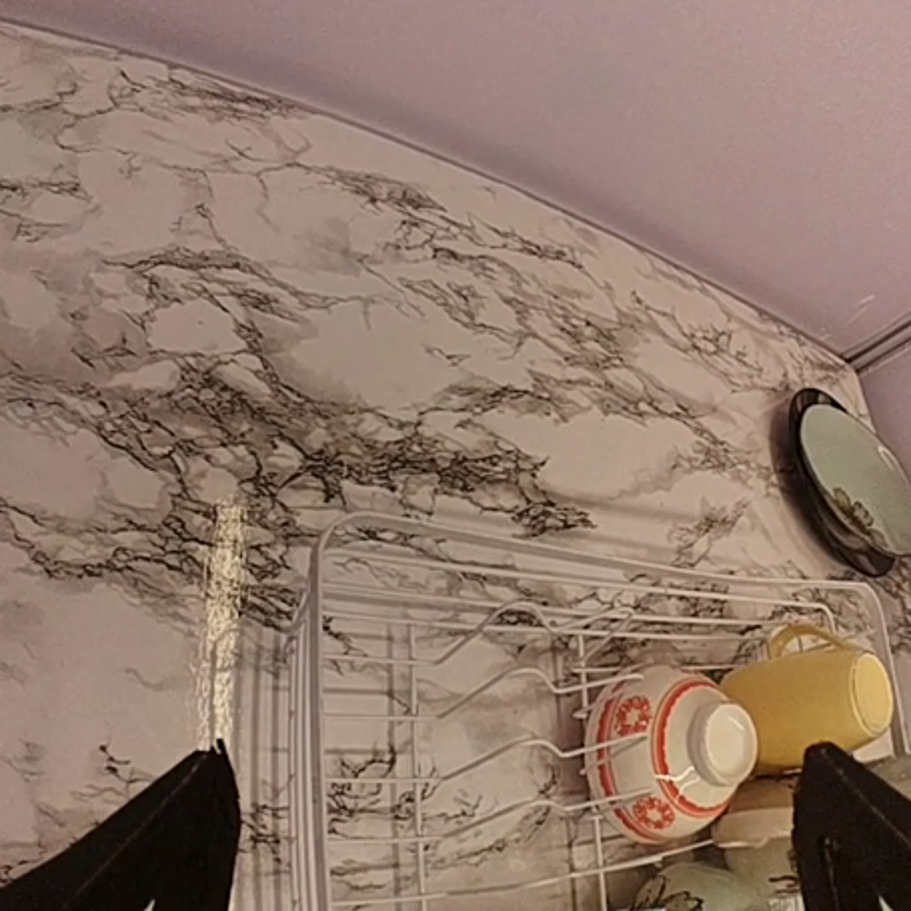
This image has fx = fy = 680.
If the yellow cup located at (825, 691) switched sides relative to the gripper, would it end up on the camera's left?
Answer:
yes
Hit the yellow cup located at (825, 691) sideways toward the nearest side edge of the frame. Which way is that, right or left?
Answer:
right
